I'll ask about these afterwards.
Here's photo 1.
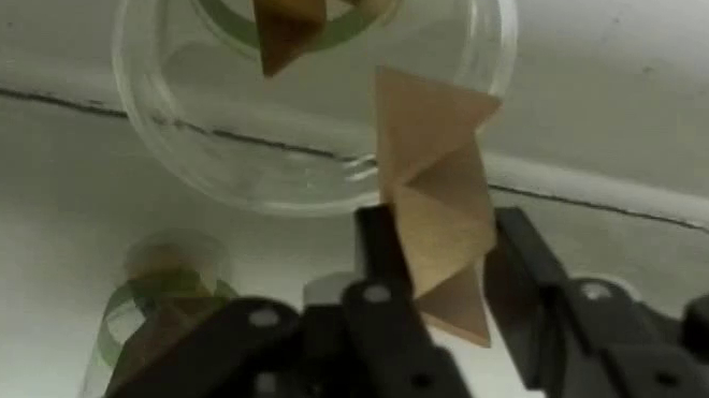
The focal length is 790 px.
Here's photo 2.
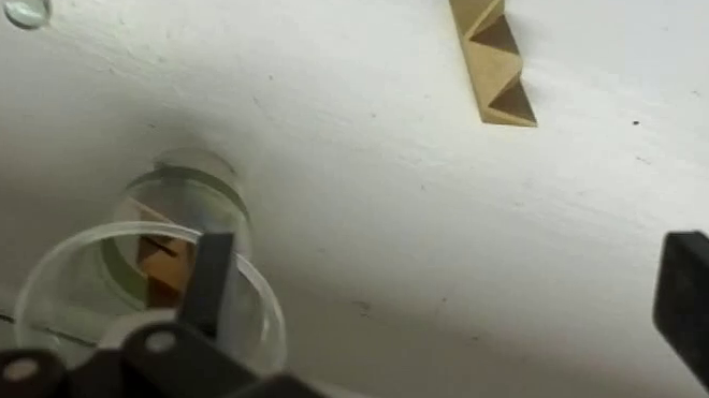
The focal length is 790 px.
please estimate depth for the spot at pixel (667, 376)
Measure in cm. Relative to the camera, the spot at pixel (667, 376) sits at a depth of 44.5 cm.
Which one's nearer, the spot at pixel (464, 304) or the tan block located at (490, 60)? Measured from the camera, the closer of the spot at pixel (464, 304) and the tan block located at (490, 60) is the tan block located at (490, 60).
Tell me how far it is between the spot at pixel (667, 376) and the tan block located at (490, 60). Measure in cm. The spot at pixel (667, 376) and the tan block located at (490, 60) are 22.1 cm apart.
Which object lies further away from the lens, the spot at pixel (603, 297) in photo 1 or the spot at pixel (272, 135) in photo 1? Between the spot at pixel (272, 135) in photo 1 and the spot at pixel (603, 297) in photo 1, the one that lies farther from the camera is the spot at pixel (272, 135) in photo 1.
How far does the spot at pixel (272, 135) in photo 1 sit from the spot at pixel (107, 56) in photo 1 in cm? Measured point to point, the spot at pixel (107, 56) in photo 1 and the spot at pixel (272, 135) in photo 1 are 7.4 cm apart.
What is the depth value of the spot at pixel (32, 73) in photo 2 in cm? Measured from the camera, the spot at pixel (32, 73) in photo 2 is 34.1 cm away.
